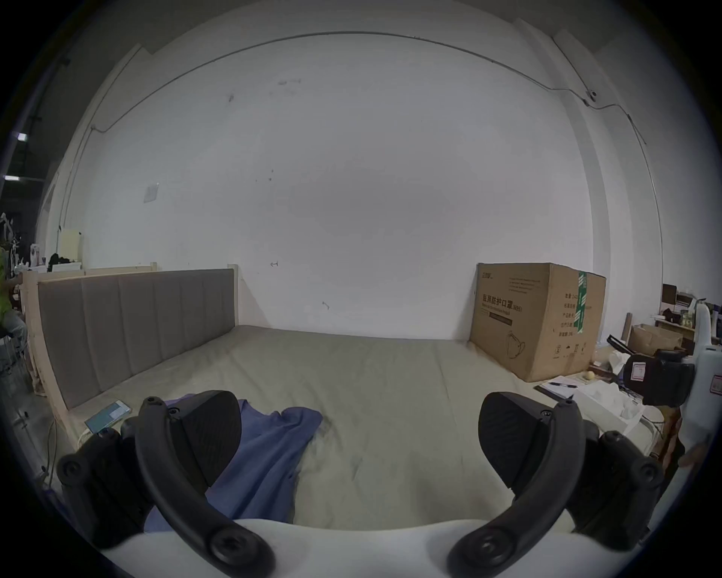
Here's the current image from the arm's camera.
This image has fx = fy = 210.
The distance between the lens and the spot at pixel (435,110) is 1.10 meters.
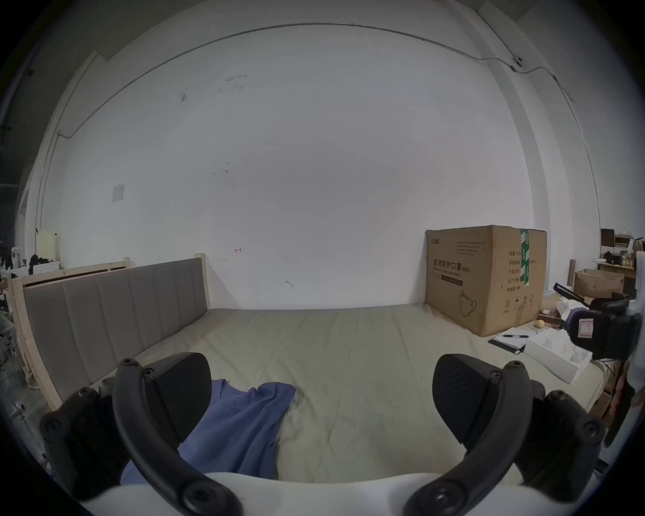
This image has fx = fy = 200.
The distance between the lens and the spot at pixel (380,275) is 1.25 meters.
